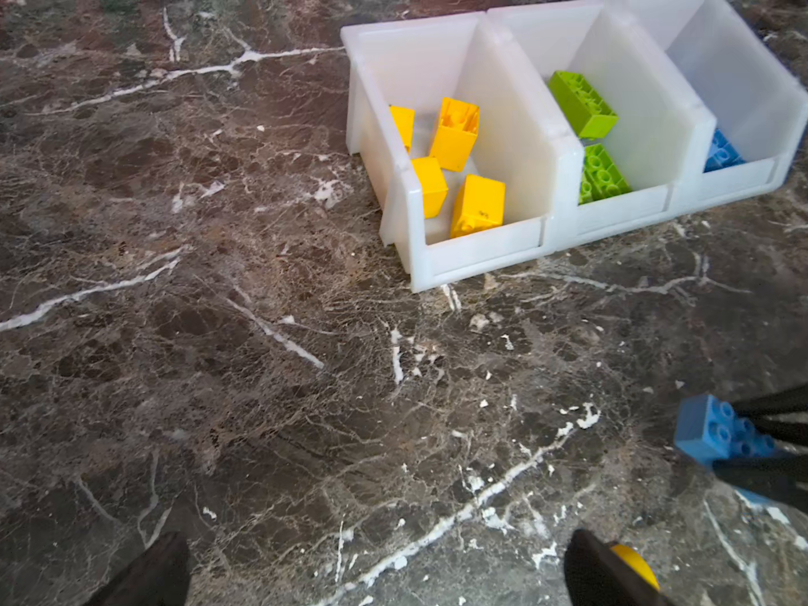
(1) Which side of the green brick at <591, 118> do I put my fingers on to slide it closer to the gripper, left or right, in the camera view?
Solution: Right
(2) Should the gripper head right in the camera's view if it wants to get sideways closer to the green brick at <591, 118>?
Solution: Yes
